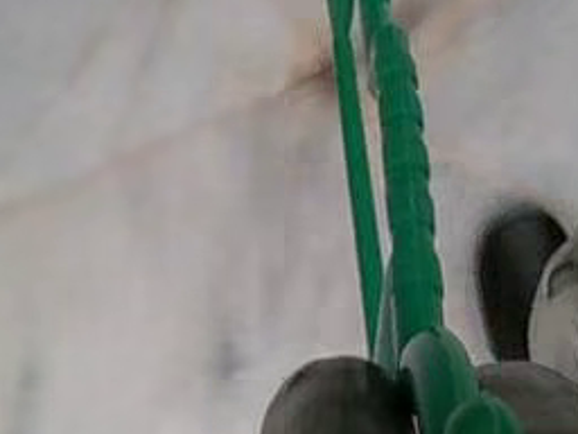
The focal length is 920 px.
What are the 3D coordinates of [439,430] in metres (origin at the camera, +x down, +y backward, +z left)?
(0.018, -0.074, -0.012)

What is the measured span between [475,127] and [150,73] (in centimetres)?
22.6

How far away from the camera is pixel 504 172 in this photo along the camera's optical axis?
618 millimetres

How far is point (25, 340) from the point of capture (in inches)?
27.37

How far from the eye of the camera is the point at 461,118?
62.1cm

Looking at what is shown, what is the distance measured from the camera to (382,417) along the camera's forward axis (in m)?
0.08

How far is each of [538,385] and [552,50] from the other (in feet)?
1.84

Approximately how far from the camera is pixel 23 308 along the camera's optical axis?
2.277 ft

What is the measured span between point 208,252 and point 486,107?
0.711 ft

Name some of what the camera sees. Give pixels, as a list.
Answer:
- green plastic hanger (393, 163)

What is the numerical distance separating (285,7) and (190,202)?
0.482 ft

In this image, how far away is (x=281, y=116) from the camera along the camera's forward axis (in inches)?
25.38

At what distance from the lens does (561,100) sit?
0.61 m

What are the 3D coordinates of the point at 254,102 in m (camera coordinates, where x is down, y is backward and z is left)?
(-0.076, -0.648, 0.023)

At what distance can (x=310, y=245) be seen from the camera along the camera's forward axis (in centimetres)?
64.7
